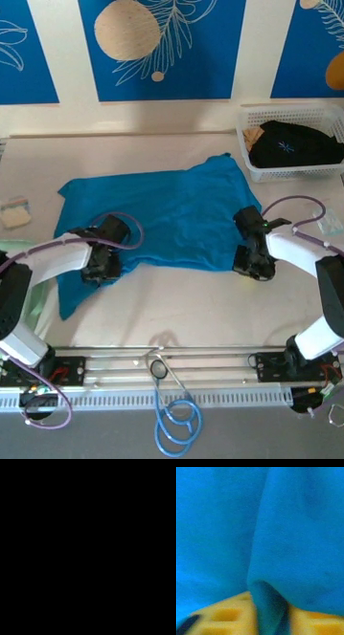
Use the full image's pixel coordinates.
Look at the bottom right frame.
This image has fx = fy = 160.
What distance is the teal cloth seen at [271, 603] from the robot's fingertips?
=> Distance is 2.4 centimetres.
